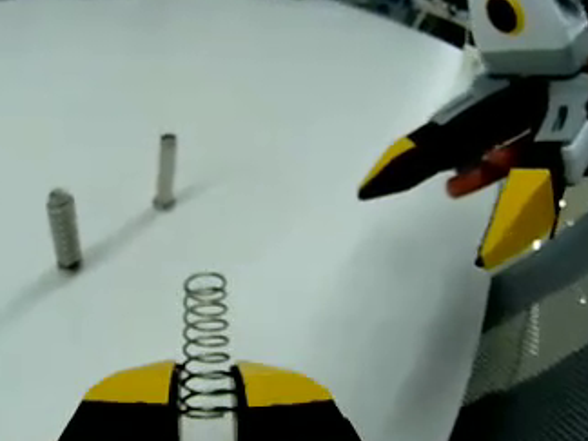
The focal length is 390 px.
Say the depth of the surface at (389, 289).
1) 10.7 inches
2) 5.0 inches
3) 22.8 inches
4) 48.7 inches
1
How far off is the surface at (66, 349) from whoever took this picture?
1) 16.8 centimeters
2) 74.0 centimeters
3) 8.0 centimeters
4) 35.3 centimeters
1
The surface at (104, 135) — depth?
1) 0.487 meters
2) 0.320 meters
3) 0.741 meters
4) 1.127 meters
2
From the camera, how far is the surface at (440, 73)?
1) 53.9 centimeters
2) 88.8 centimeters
2
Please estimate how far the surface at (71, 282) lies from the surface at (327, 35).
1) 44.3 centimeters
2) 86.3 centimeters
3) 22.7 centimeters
2
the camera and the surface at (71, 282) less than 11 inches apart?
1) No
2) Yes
2
